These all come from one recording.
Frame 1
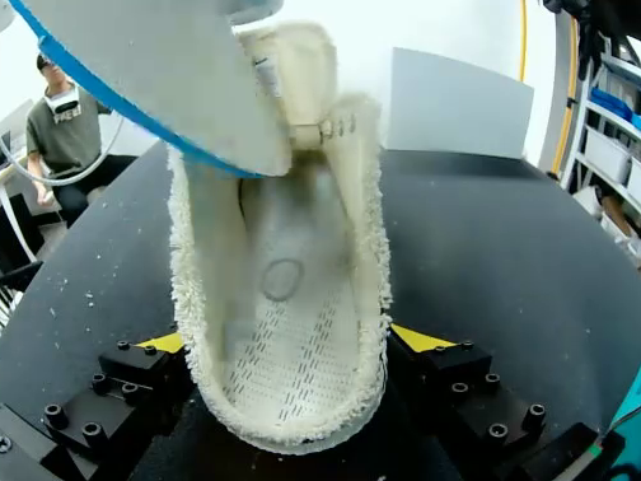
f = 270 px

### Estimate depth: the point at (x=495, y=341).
Roughly 120 mm from the viewpoint.

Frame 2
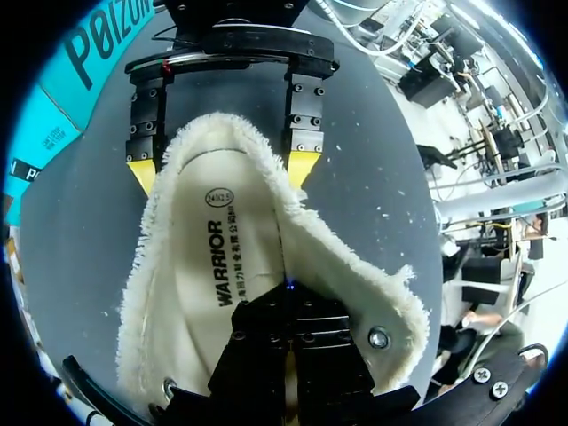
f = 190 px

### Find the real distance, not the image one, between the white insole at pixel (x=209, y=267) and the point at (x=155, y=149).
Around 76 mm, point to point.

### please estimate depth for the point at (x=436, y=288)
The depth is 176 mm.

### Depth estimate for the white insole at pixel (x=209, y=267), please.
The depth is 98 mm.

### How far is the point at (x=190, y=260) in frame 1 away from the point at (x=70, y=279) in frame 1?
About 159 mm, straight-line.

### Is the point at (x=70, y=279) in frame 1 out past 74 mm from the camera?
Yes

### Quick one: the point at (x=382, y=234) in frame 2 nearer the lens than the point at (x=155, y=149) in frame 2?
No

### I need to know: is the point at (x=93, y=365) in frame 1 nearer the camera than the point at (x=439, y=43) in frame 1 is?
Yes

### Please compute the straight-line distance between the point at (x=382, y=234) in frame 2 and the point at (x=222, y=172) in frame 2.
Just about 142 mm.

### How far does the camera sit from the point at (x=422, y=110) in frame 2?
The camera is 1497 mm from the point at (x=422, y=110) in frame 2.

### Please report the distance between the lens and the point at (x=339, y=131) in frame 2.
Looks like 161 mm.

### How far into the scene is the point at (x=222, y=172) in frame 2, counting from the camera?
It's about 105 mm away.

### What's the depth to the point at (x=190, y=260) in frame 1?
86 mm or so.

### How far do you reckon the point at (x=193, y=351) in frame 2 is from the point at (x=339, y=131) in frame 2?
218 mm

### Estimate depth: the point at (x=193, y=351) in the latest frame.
Looks like 90 mm.

